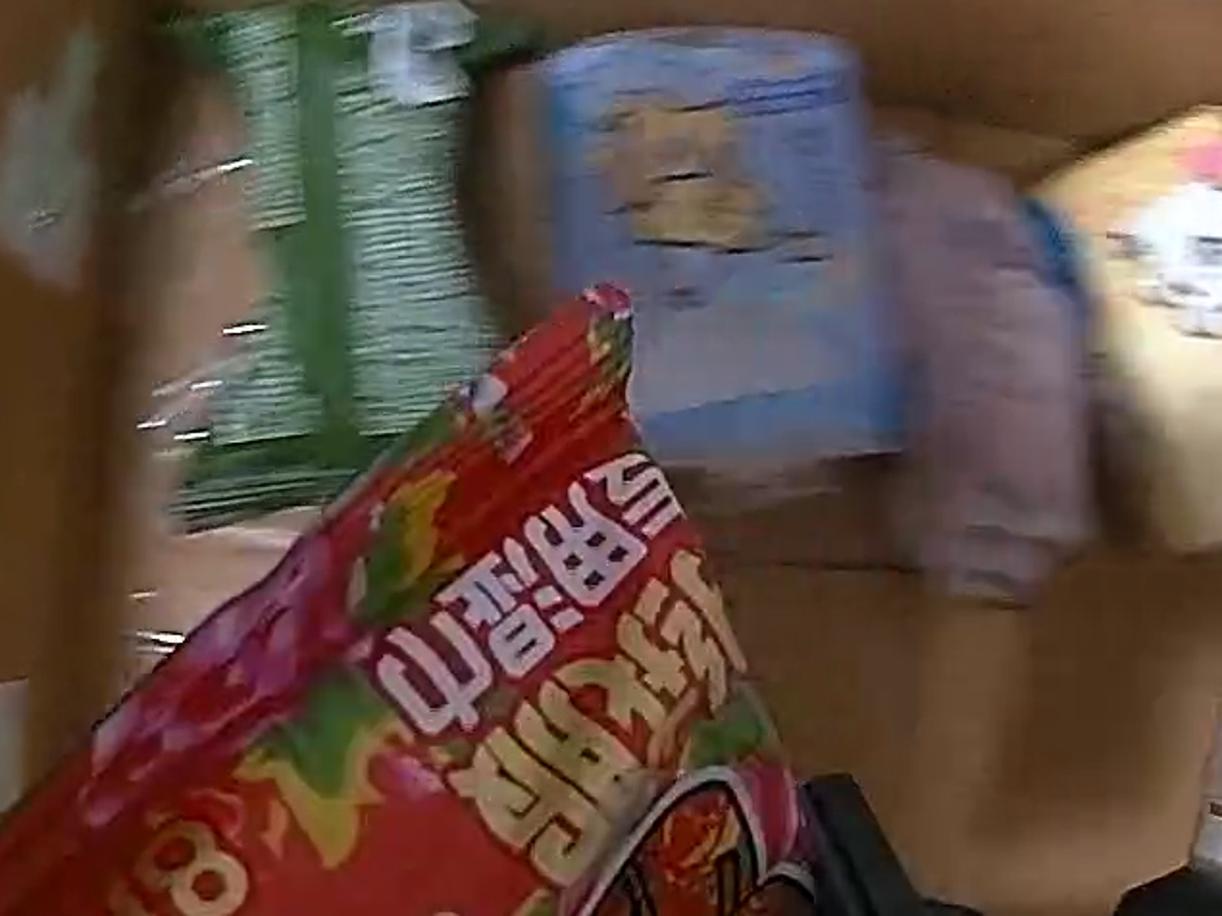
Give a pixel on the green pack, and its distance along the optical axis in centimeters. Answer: (x=331, y=222), 22.0 cm
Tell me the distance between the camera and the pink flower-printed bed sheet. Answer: Not in view.
